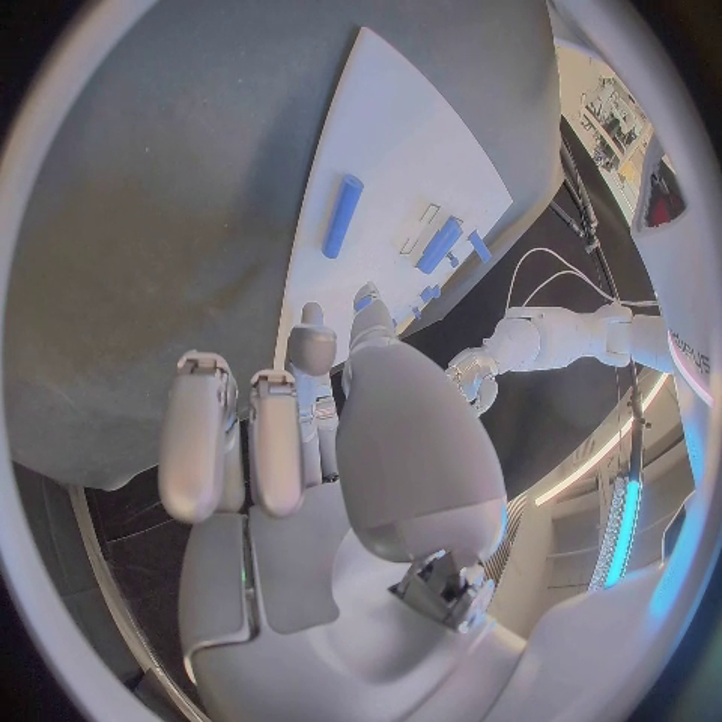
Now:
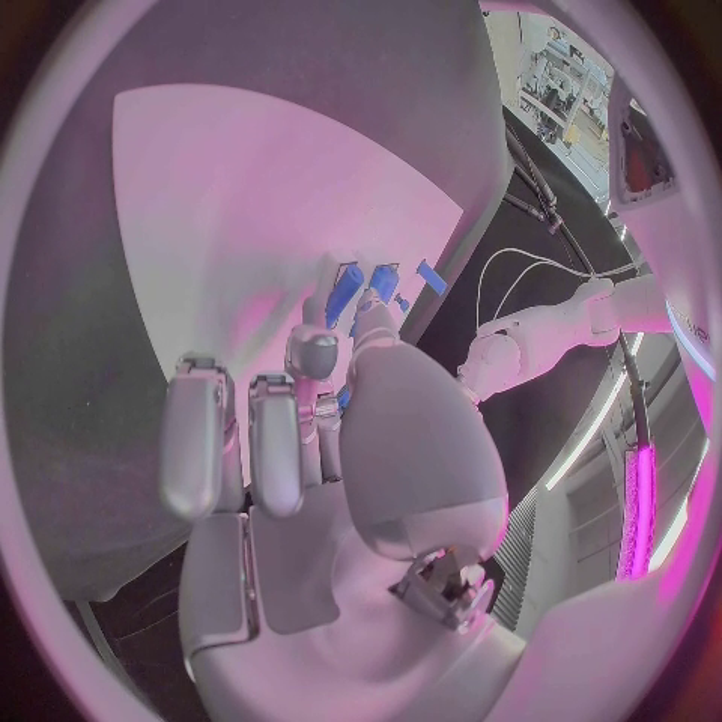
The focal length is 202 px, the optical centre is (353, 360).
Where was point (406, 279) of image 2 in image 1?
[461, 240]
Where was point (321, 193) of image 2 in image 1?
[433, 152]
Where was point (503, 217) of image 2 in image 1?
[546, 220]
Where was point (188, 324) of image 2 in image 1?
[336, 200]
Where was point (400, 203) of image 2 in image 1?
[472, 177]
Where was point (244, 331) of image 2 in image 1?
[360, 226]
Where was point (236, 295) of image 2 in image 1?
[369, 196]
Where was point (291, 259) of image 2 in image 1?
[404, 188]
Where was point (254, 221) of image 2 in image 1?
[397, 153]
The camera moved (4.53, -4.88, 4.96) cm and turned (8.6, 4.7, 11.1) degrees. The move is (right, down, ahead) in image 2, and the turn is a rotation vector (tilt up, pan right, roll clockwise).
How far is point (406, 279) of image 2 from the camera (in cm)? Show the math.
Match in image 1: (461, 240)
Lens distortion: too large to triangulate
Estimated depth ~ 25.8 cm
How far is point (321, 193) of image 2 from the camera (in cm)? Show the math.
Match in image 1: (433, 152)
Lens distortion: too large to triangulate
Estimated depth ~ 9.5 cm
